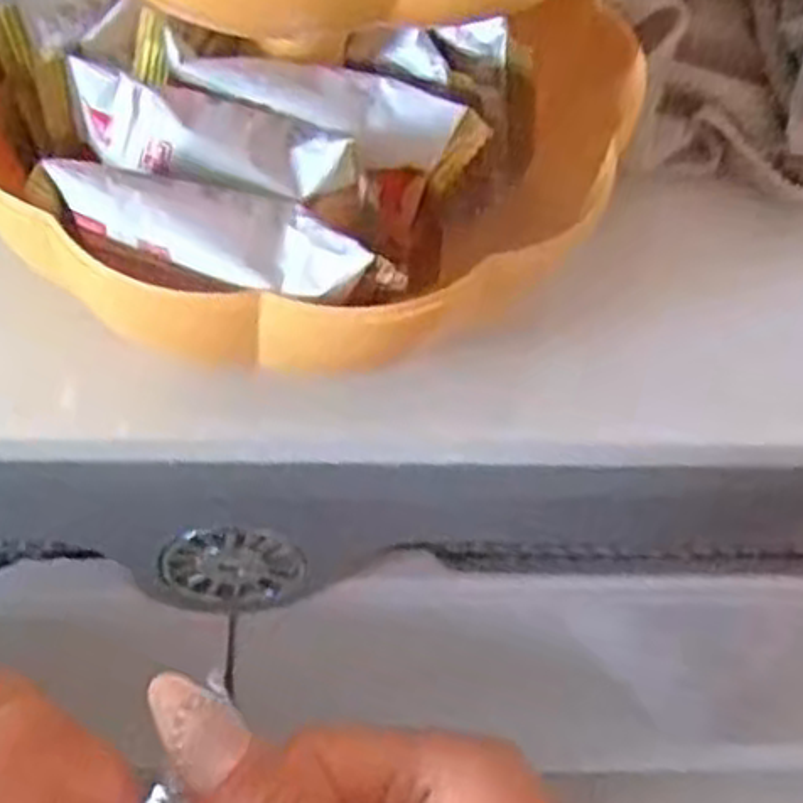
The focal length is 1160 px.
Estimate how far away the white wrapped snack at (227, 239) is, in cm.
26.3
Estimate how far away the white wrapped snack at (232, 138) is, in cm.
28.1
